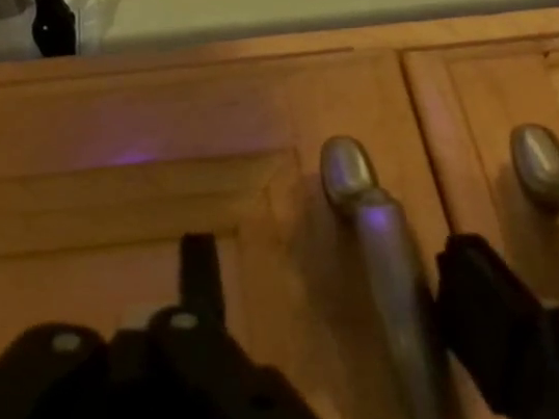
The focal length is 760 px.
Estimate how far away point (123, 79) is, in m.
0.247
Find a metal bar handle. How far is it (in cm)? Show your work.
Location: (400, 296)
Endpoints: (373, 299), (425, 280)
Span in pixels = √((425 − 373)² + (299 − 280)²) = 55 px
True span ≈ 1.3 cm
Depth = focal length × true span / span in pixels = 760 × 1.3 / 55 = 18.0 cm
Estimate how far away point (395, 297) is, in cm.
17.9
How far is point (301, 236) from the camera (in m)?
0.210
